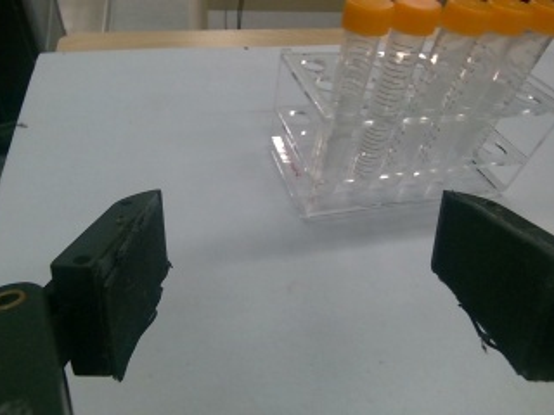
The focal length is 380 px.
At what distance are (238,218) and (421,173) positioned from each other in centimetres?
11.8

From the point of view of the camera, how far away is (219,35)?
0.470 m

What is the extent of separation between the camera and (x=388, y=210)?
249mm

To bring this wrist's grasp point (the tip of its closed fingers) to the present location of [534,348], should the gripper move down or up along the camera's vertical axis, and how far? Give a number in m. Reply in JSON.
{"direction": "down", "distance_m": 0.024}

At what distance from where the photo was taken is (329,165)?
210 mm

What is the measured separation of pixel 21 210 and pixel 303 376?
0.598 ft

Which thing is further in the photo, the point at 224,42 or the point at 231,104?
the point at 224,42

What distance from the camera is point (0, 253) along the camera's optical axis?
190 mm

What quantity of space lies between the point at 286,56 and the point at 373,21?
84mm

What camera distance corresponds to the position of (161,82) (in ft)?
1.087

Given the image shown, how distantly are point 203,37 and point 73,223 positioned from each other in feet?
1.108

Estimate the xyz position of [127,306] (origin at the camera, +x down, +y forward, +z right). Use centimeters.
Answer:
(1.9, 7.1, -2.9)

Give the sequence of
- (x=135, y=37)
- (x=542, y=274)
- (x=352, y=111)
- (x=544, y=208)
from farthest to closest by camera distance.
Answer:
1. (x=135, y=37)
2. (x=544, y=208)
3. (x=352, y=111)
4. (x=542, y=274)

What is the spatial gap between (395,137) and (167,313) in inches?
5.93

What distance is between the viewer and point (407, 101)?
0.205 m

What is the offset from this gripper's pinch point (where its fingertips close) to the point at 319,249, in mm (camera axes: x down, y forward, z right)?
(22, 106, 19)

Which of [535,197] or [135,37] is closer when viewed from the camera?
[535,197]

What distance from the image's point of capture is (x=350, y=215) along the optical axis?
0.241 m

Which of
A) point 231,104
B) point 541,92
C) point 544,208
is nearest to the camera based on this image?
point 541,92

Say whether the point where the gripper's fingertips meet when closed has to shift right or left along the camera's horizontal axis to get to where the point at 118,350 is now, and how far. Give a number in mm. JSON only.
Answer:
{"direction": "left", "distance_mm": 34}

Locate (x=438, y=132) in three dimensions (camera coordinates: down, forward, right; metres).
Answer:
(-0.042, 0.213, 0.090)

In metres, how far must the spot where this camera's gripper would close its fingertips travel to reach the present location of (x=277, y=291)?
0.093

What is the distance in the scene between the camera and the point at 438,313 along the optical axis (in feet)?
0.647

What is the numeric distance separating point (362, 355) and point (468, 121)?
0.457 feet

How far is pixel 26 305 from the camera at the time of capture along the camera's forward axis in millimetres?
59

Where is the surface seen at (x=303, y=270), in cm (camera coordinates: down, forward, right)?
(3.4, 20.6, 1.4)

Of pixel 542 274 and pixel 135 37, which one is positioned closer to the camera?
pixel 542 274
